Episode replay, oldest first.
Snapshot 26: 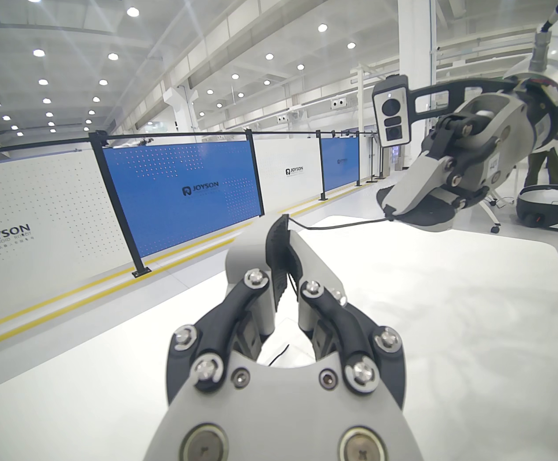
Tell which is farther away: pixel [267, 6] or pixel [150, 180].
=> Pixel [267, 6]
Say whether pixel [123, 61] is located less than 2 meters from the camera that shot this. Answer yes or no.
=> No
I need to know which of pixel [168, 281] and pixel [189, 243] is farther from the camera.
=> Pixel [189, 243]
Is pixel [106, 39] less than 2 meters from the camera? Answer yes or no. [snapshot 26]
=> No
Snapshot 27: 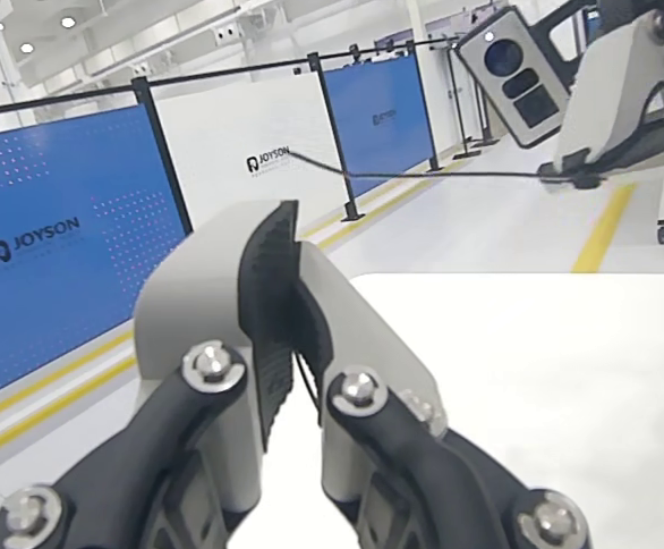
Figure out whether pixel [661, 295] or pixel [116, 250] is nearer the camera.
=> Pixel [661, 295]
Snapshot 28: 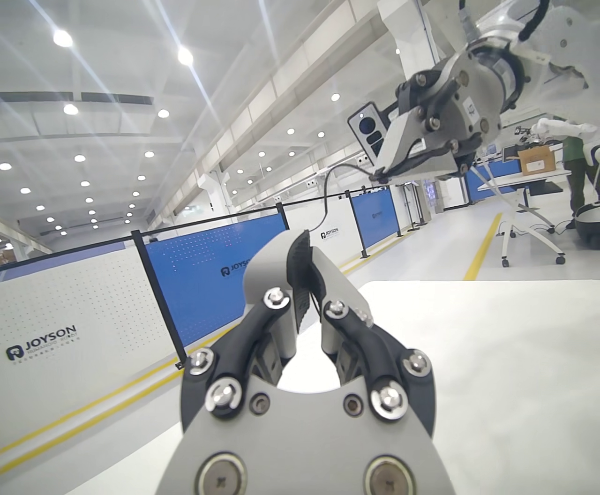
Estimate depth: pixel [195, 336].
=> 1.89 meters
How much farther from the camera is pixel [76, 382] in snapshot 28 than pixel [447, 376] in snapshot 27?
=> 0.85 meters
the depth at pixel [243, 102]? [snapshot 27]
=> 2.99 meters
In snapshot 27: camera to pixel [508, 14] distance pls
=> 0.26 meters
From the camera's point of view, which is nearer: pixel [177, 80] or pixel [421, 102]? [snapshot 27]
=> Pixel [177, 80]
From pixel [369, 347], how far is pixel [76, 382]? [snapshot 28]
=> 2.18 meters
